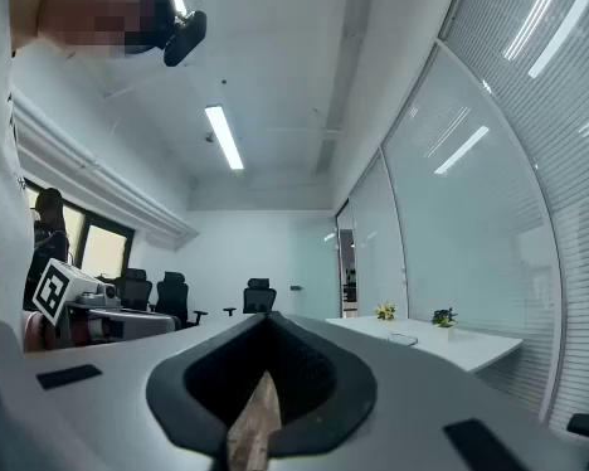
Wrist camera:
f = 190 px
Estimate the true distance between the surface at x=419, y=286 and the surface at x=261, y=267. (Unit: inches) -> Roughly 98.3 inches.
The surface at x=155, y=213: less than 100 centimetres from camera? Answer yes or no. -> no
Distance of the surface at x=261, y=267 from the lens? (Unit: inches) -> 128.5 inches or so.
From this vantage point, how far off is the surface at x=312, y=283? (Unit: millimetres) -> About 3229 millimetres.
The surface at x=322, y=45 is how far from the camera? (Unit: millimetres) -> Somewhere near 1434 millimetres.
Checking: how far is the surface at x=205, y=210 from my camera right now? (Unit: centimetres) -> It's 350.0 centimetres away.
